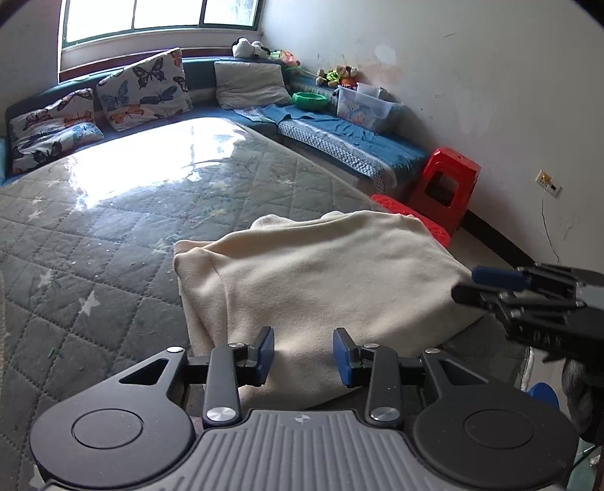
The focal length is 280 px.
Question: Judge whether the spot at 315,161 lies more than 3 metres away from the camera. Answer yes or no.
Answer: no

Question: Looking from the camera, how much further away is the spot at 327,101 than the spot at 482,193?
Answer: ~0.27 metres

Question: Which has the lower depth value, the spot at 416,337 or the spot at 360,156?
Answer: the spot at 416,337

